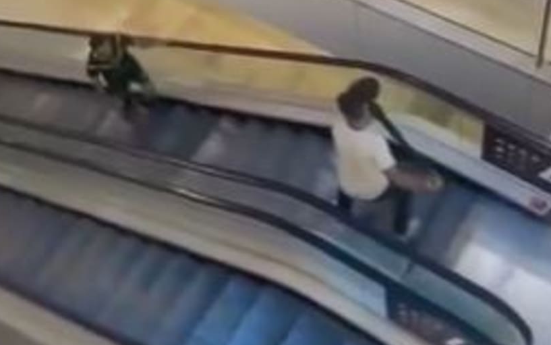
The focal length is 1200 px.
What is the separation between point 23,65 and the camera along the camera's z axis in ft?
25.4

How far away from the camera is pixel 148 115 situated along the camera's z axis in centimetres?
691

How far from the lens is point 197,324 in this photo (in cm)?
565

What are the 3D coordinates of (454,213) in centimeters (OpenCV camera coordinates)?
(85, 19, 570)

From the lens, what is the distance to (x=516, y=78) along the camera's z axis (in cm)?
566

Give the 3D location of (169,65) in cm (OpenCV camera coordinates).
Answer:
(-59, -59, 669)

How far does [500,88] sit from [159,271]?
1.89 meters

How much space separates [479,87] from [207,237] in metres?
1.52

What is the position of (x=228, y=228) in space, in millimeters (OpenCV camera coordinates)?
(-215, 259, 5545)

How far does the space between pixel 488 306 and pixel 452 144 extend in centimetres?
88

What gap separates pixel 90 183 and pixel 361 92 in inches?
68.8

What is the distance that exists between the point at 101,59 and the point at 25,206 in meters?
0.92

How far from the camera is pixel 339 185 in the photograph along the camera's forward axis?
5.50 metres

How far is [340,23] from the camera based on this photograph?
6.34 m

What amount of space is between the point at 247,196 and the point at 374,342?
0.87 m

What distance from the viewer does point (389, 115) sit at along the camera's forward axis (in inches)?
217

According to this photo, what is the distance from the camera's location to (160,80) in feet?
22.2

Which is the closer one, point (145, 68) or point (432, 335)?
point (432, 335)

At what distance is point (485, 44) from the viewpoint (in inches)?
225

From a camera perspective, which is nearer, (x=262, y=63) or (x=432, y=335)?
(x=432, y=335)
